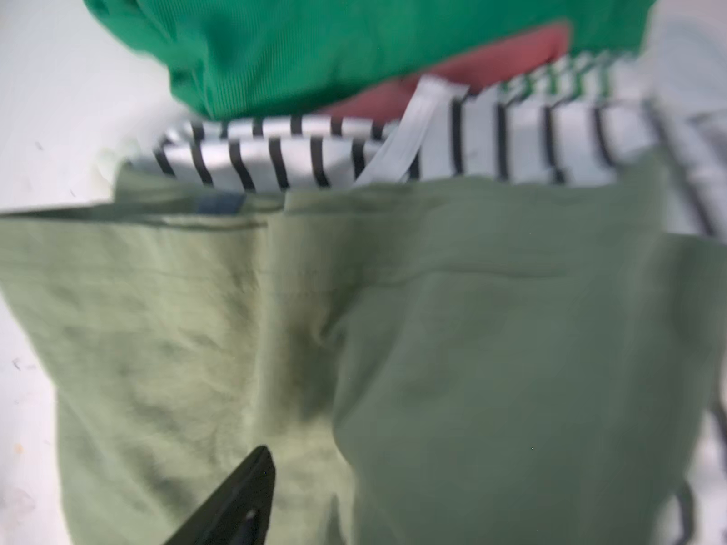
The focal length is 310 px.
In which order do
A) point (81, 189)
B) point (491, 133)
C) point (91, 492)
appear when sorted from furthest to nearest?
point (81, 189) > point (91, 492) > point (491, 133)

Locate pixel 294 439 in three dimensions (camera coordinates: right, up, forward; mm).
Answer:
(-26, -61, 121)

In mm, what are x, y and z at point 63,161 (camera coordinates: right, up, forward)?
(-198, 69, 226)

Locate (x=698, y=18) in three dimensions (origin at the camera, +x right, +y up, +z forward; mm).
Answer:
(175, 124, 146)

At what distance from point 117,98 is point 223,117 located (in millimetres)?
104

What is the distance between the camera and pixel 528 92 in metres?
0.121

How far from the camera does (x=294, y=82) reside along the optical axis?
0.165 metres

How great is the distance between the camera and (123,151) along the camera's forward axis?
217mm

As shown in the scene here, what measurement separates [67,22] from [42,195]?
107 mm

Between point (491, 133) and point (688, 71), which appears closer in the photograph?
point (491, 133)

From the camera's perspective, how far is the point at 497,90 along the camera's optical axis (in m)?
0.123

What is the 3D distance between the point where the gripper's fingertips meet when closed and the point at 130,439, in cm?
10.9

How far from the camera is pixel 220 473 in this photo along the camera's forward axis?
0.130m

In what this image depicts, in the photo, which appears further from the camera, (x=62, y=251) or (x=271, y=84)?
(x=271, y=84)

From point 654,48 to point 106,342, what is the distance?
289 millimetres

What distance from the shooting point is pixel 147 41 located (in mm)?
185

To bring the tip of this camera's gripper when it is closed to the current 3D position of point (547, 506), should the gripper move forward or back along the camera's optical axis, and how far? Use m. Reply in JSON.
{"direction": "back", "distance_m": 0.022}

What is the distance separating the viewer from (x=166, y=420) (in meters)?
0.131

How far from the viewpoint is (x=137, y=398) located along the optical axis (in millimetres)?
130

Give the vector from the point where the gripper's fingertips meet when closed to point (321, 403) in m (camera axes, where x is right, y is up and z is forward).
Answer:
(-0.026, 0.005, 0.027)

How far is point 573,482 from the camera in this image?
8.7cm

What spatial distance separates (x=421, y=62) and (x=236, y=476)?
0.576ft

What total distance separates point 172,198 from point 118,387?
0.242ft

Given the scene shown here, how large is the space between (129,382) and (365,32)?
180 mm

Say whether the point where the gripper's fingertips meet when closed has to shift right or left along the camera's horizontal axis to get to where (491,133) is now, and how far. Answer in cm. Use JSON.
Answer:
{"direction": "right", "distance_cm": 4.1}

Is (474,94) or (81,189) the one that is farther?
(81,189)

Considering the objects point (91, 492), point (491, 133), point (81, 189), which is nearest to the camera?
point (491, 133)
